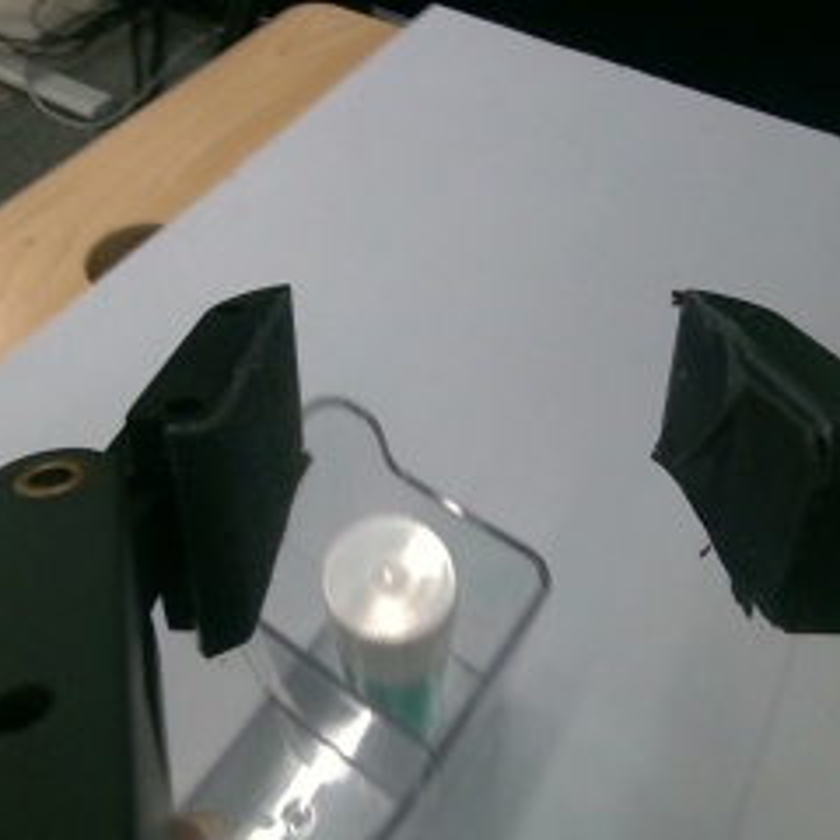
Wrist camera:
Am I right that the white cap is wider than 1 centimeter? -> yes
